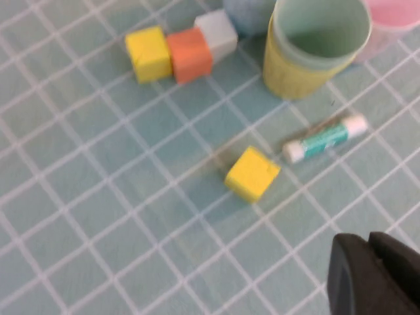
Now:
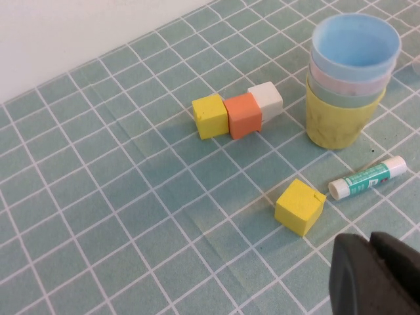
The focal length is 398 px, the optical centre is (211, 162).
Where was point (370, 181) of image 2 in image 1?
[327, 144]
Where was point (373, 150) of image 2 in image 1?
[333, 103]
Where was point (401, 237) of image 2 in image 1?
[350, 204]
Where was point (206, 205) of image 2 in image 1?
[147, 168]
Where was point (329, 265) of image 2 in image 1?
[276, 234]
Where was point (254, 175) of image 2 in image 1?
[202, 130]
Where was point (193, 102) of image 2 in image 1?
[127, 37]
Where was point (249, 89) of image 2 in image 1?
[196, 20]
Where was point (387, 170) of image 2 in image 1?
[345, 132]
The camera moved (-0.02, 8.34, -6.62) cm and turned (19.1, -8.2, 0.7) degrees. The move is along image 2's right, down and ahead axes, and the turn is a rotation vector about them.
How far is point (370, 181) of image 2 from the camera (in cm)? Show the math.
Match in image 1: (327, 144)
Lens distortion: small
Without the rotation = (327, 144) rotated by (-19.1, 8.2, -0.7) degrees = (400, 281)
Parallax in y = 281 - 181 = 100 px
Pixels from centre = 281 - 162 = 119 px
Depth = (focal length * move down - pixels from centre * move ahead) / parallax = (398 * 8.34 - 119 * (-6.62)) / 100 = (3319.32 - (-787.78)) / 100 = 4107.1 / 100 = 41.1 cm
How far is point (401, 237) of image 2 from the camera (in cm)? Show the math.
Match in image 1: (350, 204)
Lens distortion: small
Without the rotation = (350, 204) rotated by (-19.1, 8.2, -0.7) degrees = (438, 355)
Parallax in y = 355 - 237 = 118 px
Pixels from centre = 355 - 162 = 193 px
Depth = (focal length * move down - pixels from centre * move ahead) / parallax = (398 * 8.34 - 193 * (-6.62)) / 118 = (3319.32 - (-1277.66)) / 118 = 4596.98 / 118 = 39.0 cm
